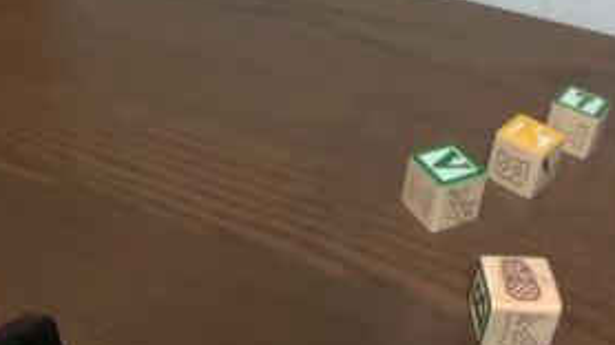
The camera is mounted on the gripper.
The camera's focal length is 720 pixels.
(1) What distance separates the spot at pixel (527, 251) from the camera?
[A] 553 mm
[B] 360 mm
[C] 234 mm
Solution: [B]
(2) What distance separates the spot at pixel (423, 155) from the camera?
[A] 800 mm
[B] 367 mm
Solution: [B]
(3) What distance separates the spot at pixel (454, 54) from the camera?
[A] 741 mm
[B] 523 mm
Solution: [B]
